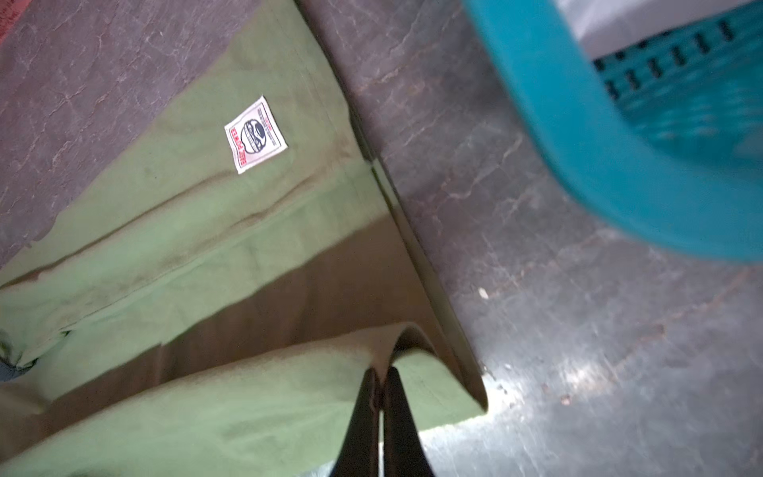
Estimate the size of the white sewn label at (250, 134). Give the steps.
True span: about 3.9 cm
Edge pixels: (240, 114), (264, 160)
Apparent span = sqrt((264 - 240)^2 + (160 - 114)^2) = 52 px
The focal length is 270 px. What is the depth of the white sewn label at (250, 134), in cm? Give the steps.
Distance from the camera = focal length * true span / apparent span = 270 * 3.9 / 52 = 20.2 cm
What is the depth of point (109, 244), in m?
0.222
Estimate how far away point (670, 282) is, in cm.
12.7
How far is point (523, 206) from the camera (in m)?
0.146
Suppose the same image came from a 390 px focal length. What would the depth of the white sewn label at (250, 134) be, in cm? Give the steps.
Distance from the camera = focal length * true span / apparent span = 390 * 3.9 / 52 = 29.2 cm
